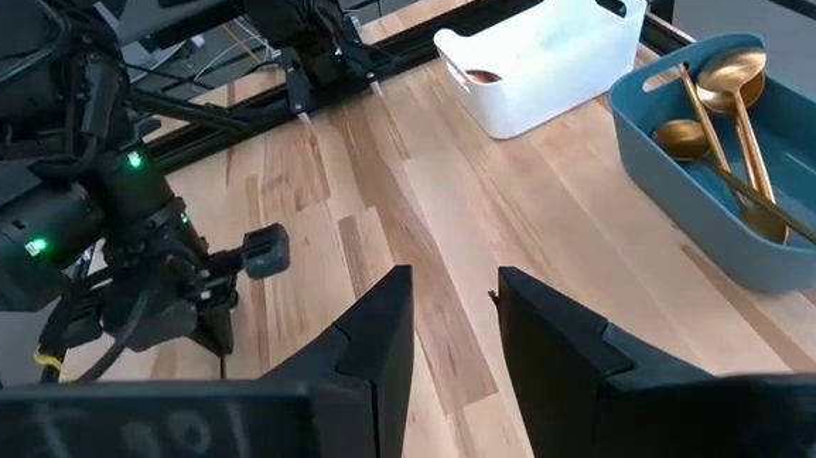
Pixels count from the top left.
the teal bin at (809, 140) z-depth: 36.3 cm
L/R offset to the teal bin at (809, 140): right by 30.2 cm
